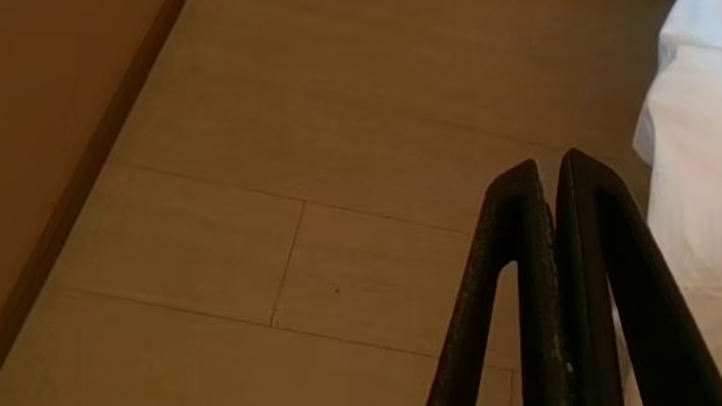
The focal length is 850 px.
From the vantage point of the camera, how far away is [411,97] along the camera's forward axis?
1.240 meters

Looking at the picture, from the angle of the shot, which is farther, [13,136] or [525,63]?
[525,63]

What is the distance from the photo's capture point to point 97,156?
1.091 metres

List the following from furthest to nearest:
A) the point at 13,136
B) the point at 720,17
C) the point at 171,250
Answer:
the point at 171,250
the point at 13,136
the point at 720,17

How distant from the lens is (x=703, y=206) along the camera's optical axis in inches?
18.38

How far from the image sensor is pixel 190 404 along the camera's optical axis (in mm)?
948

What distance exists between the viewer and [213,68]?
4.004 feet

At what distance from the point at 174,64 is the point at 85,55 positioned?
23.5cm

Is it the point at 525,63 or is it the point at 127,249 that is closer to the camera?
the point at 127,249

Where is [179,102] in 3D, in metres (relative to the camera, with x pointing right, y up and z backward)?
(-0.236, 0.132, -1.181)

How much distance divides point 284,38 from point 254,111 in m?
0.145

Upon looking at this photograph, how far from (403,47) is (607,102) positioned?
1.060 ft

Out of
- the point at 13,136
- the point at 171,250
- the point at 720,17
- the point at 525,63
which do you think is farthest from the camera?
the point at 525,63

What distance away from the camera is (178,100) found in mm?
1184

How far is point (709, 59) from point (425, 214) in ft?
2.052

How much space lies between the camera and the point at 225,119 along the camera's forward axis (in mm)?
1176

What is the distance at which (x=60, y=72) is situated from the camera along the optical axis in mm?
938

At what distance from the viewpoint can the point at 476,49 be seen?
4.305 feet

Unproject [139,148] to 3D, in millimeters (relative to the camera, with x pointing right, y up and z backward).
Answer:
(-277, 68, -1133)

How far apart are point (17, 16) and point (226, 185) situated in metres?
0.362

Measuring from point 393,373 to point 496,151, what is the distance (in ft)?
1.238

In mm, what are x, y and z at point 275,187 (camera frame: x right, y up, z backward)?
(-106, 18, -1121)
